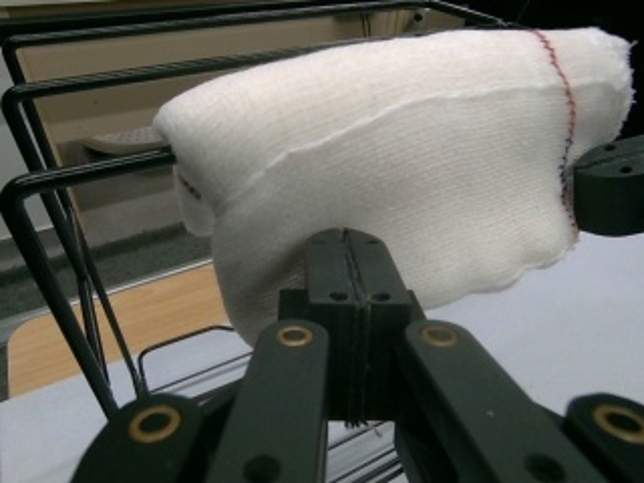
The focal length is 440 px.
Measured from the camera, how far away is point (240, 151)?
0.100m

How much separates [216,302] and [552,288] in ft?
1.122

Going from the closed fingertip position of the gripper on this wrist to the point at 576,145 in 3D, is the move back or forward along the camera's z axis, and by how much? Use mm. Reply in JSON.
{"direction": "forward", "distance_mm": 21}

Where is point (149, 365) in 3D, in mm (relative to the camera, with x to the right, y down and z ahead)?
(-141, 101, 348)

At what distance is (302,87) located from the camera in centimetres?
10.6

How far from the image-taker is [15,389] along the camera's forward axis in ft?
1.117

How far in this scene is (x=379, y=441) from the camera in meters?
0.318

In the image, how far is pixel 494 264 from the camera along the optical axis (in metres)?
0.134

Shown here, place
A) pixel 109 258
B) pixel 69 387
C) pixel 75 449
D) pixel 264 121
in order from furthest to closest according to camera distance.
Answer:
pixel 109 258 > pixel 69 387 > pixel 75 449 > pixel 264 121

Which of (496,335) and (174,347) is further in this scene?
(496,335)

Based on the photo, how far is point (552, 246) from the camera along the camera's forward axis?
139 mm

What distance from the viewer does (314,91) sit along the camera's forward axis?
106 millimetres

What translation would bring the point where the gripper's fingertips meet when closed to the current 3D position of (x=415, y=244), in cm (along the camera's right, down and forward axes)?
(2.3, -0.7, 1.0)

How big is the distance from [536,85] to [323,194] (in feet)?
0.226

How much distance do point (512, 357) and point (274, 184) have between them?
35.2 centimetres

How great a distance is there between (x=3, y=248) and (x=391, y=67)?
1.462 meters

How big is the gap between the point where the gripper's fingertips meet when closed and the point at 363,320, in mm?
37

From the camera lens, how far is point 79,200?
150.7 cm

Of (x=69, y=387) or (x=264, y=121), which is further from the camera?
(x=69, y=387)

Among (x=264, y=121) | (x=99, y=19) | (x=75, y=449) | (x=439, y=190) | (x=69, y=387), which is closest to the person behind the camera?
(x=264, y=121)

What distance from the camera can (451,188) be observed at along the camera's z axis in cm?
12.3

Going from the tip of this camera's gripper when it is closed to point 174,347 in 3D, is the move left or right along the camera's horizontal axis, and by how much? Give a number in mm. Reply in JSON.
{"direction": "left", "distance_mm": 128}

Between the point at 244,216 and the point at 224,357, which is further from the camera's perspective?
the point at 224,357

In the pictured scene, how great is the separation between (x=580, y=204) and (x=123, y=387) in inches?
12.81

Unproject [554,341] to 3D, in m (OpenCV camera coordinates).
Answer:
(0.209, 0.090, 0.405)

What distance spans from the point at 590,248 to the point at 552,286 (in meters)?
0.097

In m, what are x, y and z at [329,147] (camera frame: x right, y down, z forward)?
(0.002, -0.023, 0.107)
